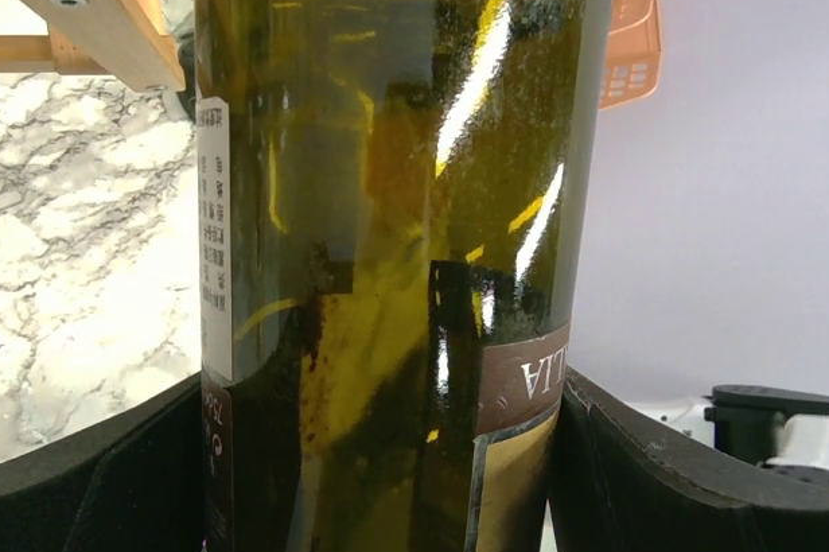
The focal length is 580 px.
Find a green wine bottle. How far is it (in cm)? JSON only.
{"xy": [396, 82], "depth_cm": 7.3}
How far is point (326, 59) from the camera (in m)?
0.073
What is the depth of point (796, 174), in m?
0.651
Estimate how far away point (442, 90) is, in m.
0.074
